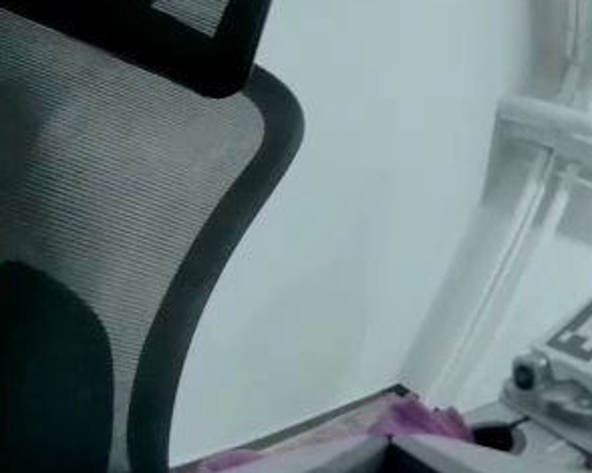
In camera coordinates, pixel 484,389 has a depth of 168.4 cm.
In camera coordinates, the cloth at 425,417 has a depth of 15.0 cm.
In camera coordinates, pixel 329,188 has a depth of 99.2 cm.
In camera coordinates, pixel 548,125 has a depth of 143.8 cm.
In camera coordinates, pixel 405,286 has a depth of 158.5 cm.
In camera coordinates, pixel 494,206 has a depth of 193.3 cm.
